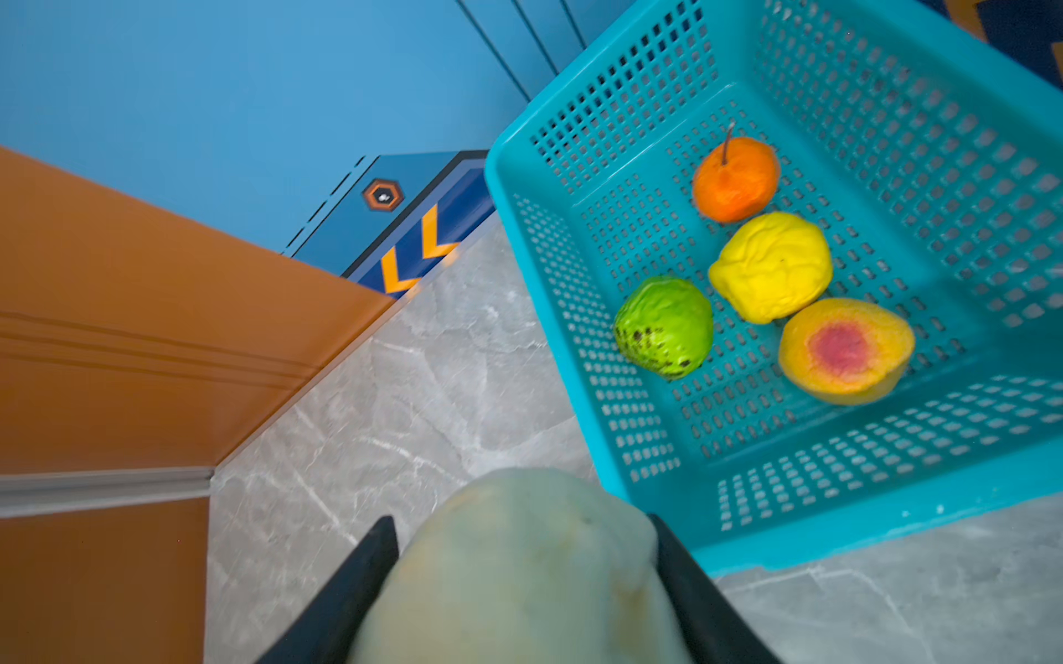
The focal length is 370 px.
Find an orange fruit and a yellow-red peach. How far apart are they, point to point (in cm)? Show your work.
Orange fruit: pixel (737, 178), depth: about 28.6 cm
Yellow-red peach: pixel (846, 348), depth: about 21.7 cm
Offset in the image plane: about 12.1 cm
Depth offset = 28.6 - 21.7 = 6.9 cm
Total distance = sqrt(offset in the image plane^2 + depth offset^2) = sqrt(12.1^2 + 6.9^2) = 13.9 cm
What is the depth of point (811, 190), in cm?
29.9
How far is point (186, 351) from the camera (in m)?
0.519
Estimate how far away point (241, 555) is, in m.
0.638
